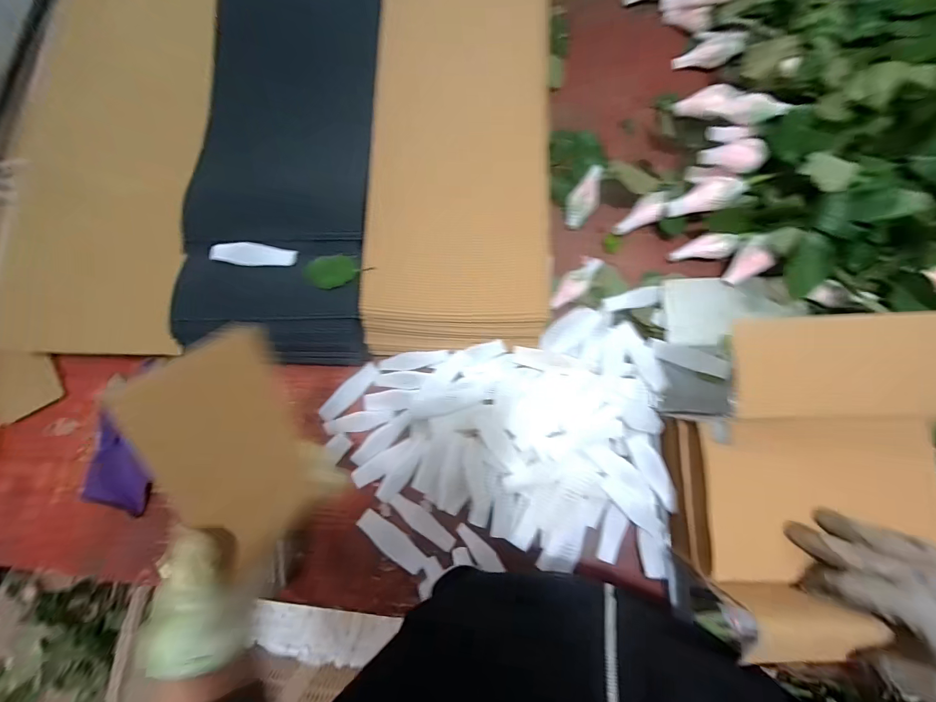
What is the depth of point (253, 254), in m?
0.458
